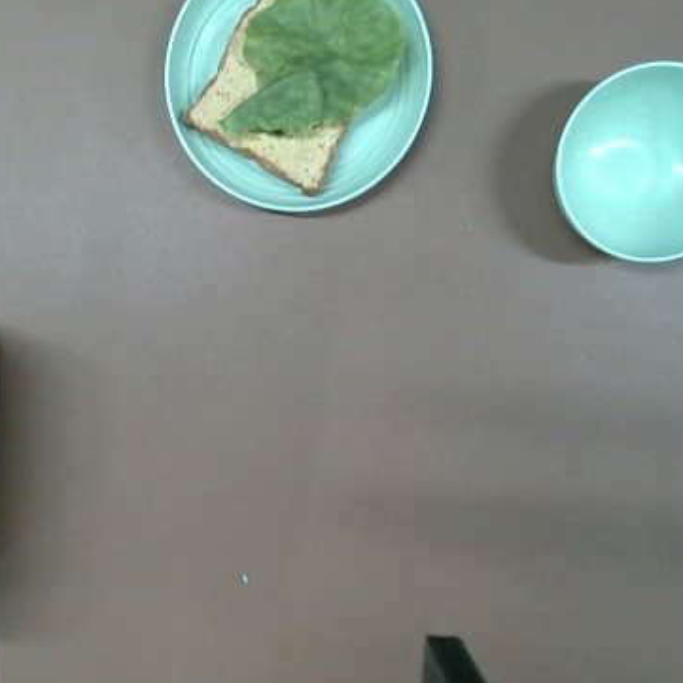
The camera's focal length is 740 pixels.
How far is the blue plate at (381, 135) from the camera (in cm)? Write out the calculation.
True span ~ 19.8 cm
Opposite edges: (165, 73), (432, 73)
Apparent span = 432 - 165 = 267 px
Distance = focal length * true span / apparent span = 740 * 19.8 / 267 = 54.9 cm
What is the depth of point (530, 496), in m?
0.591
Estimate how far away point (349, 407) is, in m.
0.593
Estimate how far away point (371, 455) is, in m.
0.597
